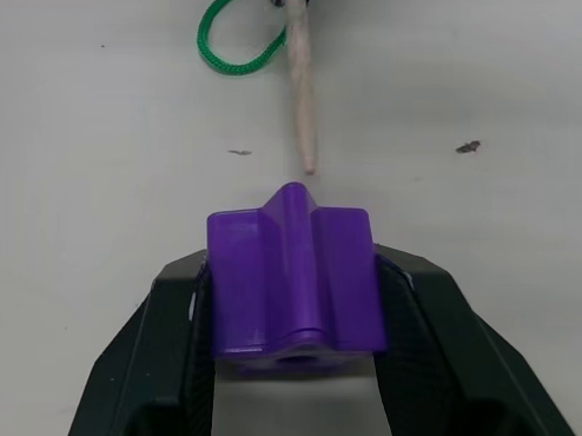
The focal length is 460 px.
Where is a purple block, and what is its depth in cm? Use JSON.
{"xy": [290, 261], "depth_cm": 7.7}
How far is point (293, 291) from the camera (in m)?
0.073
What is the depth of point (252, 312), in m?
0.079
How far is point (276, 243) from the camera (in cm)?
8.1
